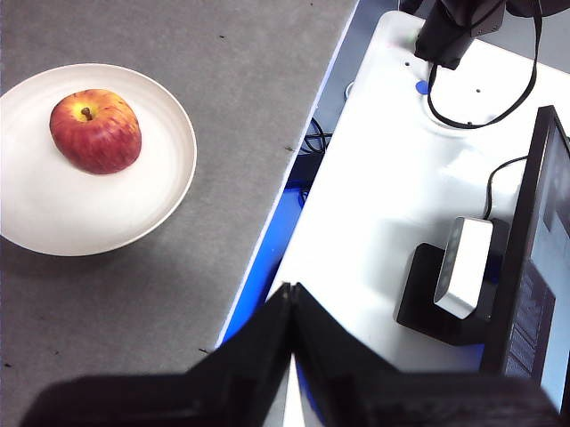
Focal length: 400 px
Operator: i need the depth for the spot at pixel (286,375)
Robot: about 11 centimetres
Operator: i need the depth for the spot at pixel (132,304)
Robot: about 36 centimetres
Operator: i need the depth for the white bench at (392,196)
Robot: about 51 centimetres
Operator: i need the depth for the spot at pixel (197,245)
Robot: about 39 centimetres
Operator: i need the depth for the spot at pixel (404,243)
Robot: about 49 centimetres
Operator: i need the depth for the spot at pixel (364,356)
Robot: about 8 centimetres
